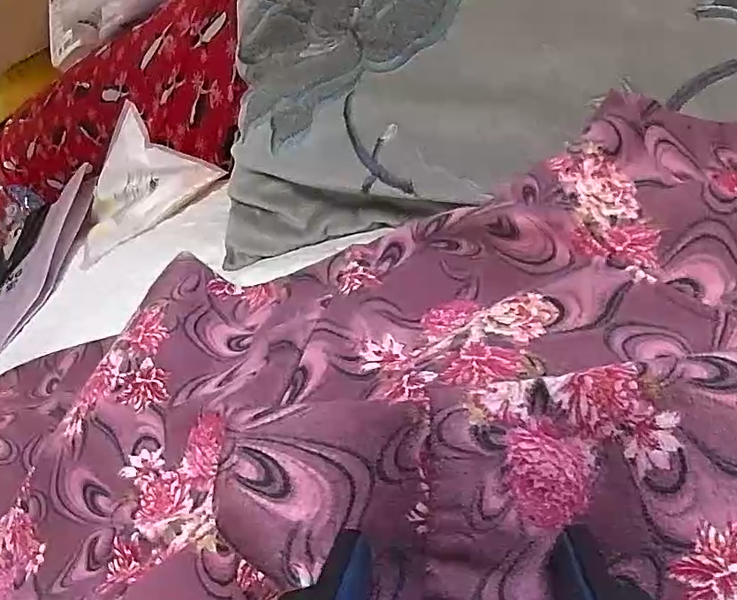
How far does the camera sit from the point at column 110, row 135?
563 mm
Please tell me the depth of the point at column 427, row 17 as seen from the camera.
232 mm
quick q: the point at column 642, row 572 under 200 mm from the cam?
yes
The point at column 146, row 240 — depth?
429 mm
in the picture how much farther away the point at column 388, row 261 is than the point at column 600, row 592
132 mm
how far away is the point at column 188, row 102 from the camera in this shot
495 mm
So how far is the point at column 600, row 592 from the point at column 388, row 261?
150 mm
